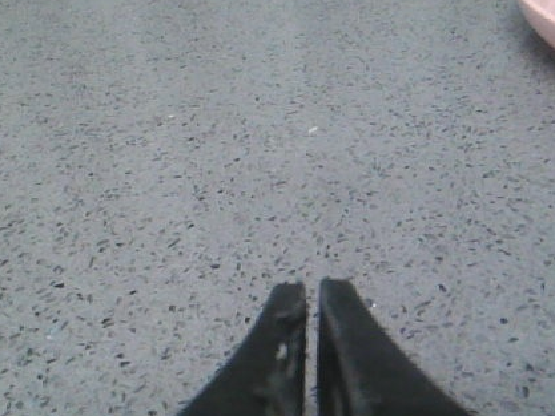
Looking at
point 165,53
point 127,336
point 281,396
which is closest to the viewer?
point 281,396

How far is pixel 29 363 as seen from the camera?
182 mm

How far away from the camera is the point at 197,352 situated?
17.8cm

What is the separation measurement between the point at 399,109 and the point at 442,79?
0.107 ft

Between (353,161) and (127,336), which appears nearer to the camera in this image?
(127,336)

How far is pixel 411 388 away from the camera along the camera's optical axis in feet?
0.253

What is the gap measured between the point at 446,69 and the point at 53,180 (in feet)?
0.565

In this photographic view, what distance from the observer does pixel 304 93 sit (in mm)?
286

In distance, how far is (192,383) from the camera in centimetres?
17.0

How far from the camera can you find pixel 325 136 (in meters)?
0.256

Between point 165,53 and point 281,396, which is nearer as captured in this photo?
point 281,396

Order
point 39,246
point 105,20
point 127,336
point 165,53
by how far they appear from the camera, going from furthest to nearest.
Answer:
point 105,20
point 165,53
point 39,246
point 127,336

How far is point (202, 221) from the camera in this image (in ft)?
0.730

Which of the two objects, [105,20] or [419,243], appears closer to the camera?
[419,243]

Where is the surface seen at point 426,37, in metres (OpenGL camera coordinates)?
(0.074, 0.084, -0.318)

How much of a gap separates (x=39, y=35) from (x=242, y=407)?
35.0 centimetres

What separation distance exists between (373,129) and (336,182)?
1.47 inches

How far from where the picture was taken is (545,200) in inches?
8.28

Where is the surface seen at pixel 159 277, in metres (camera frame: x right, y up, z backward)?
(-0.036, -0.021, -0.203)

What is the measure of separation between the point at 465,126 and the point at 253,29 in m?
0.146

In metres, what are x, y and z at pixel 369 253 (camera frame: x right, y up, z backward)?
(0.028, -0.014, -0.201)

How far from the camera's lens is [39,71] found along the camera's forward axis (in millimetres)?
336

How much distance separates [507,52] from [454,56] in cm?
2.4
